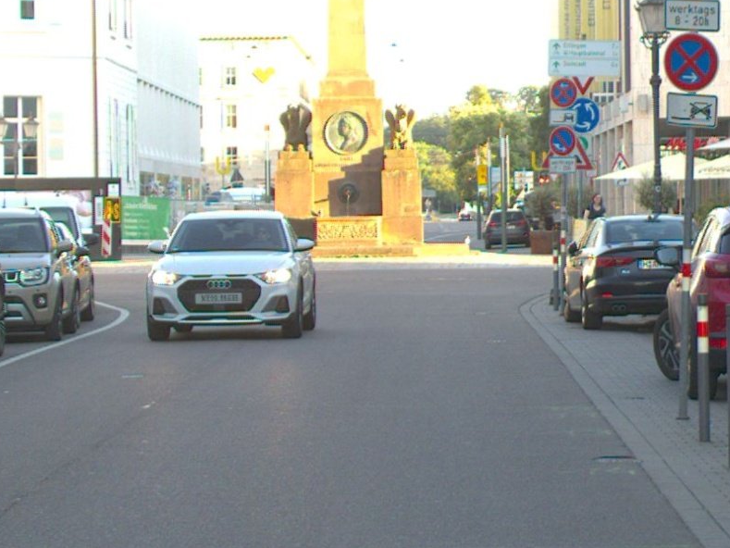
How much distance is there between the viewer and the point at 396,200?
78.0 metres

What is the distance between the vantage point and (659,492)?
1707 centimetres

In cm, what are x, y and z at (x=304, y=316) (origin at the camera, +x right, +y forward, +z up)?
(-68, 3603, -47)

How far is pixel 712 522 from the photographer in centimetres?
1557

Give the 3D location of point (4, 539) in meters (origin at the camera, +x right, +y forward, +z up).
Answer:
(-1.69, 14.98, -1.23)

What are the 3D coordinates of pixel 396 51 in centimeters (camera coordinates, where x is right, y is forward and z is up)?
(78, 7846, 546)

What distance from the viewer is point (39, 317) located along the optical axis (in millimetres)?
36733

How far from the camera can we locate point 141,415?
75.5 ft

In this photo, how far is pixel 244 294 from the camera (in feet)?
118

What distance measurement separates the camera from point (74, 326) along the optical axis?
37.2 meters

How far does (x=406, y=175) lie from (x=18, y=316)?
45.7 m

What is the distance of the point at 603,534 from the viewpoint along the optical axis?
15.0 meters

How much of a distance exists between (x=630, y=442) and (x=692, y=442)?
424 millimetres

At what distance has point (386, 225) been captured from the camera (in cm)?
7717
